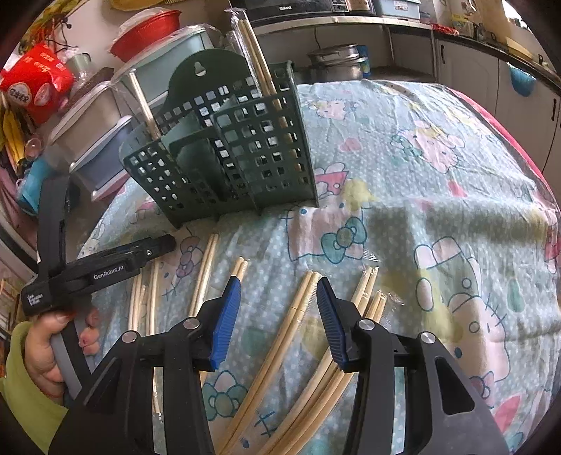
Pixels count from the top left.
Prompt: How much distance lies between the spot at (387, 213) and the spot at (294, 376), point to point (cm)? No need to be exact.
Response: 14 cm

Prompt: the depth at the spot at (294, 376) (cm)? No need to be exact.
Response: 11 cm

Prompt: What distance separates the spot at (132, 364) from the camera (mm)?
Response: 46 mm

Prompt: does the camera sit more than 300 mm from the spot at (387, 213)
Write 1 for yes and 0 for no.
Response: 0

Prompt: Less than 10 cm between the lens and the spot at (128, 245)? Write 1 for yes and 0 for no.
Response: 0

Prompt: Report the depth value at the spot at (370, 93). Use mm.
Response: 344 mm

